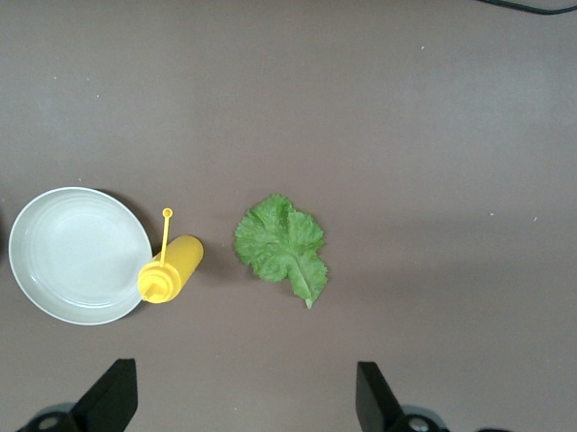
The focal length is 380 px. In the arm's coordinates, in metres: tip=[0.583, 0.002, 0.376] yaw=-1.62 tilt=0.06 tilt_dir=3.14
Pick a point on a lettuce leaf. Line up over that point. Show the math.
Lettuce leaf: at (279, 237)
Spot straight below the gripper: (263, 230)
Gap right in the picture ≈ 0.023 m
Gap up in the picture ≈ -0.012 m
Picture right, in the arm's axes = (cos(yaw), sin(yaw)) = (cos(-1.62), sin(-1.62)) = (-0.049, -0.999)
Picture up, in the arm's axes = (-sin(yaw), cos(yaw)) = (0.999, -0.049)
Move = gap right * picture right + gap up * picture up = 0.023 * (-0.049, -0.999) + (-0.012) * (0.999, -0.049) = (-0.013, -0.022) m
Goal = tip + move = (0.583, 0.002) + (-0.013, -0.022) = (0.570, -0.020) m
Distance to move = sqrt((-0.013)^2 + (-0.022)^2) = 0.026 m
Lined up before the move (within 0.02 m)? 0.026 >= 0.02, so no
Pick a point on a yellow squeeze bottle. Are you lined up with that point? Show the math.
Yellow squeeze bottle: at (166, 275)
Spot straight below the gripper: (263, 230)
Gap right in the picture ≈ -0.100 m
Gap up in the picture ≈ -0.024 m
Picture right, in the arm's axes = (cos(yaw), sin(yaw)) = (cos(-1.62), sin(-1.62)) = (-0.049, -0.999)
Picture up, in the arm's axes = (-sin(yaw), cos(yaw)) = (0.999, -0.049)
Move = gap right * picture right + gap up * picture up = -0.100 * (-0.049, -0.999) + (-0.024) * (0.999, -0.049) = (-0.019, 0.101) m
Goal = tip + move = (0.583, 0.002) + (-0.019, 0.101) = (0.564, 0.103) m
Distance to move = sqrt((-0.019)^2 + 0.101^2) = 0.103 m
Lined up (within 0.02 m)? 0.103 >= 0.02, so no
